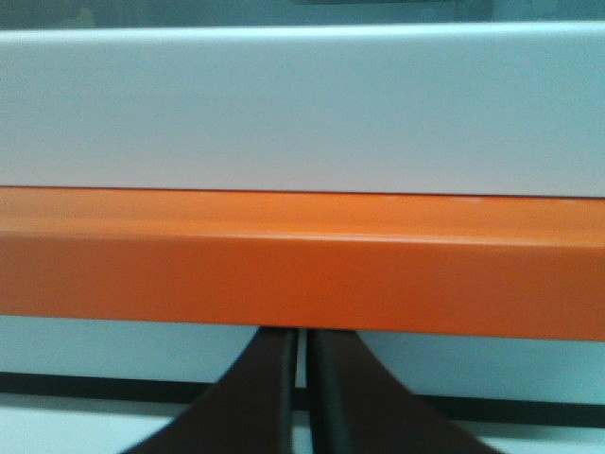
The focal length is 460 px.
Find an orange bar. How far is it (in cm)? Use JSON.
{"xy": [425, 264], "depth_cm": 8.7}
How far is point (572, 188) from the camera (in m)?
0.101
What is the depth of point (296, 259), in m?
0.090
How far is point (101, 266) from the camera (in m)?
0.095
